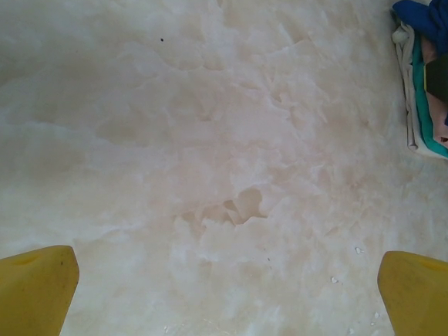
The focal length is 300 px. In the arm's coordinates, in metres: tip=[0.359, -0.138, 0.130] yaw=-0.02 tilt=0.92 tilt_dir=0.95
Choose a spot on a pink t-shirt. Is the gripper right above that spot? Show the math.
Pink t-shirt: pixel (441, 126)
Spot straight below the gripper: (115, 248)
Offset right in the image ≈ 0.384 m
Offset up in the image ≈ 0.144 m
Image right, in the arm's axes = (cos(yaw), sin(yaw)) = (cos(-0.02), sin(-0.02)) = (1.000, -0.020)
Image up, in the arm's axes = (-sin(yaw), cos(yaw)) = (0.020, 1.000)
Move = offset right × image right + offset up × image up = 0.384 × (1.000, -0.020) + 0.144 × (0.020, 1.000) = (0.387, 0.136) m
Target = tip + move = (0.359, -0.138) + (0.387, 0.136) = (0.746, -0.002) m
Length of the move = √(0.387² + 0.136²) = 0.410 m
Lined up (within 0.02 m)? 0.410 ≥ 0.02, so no
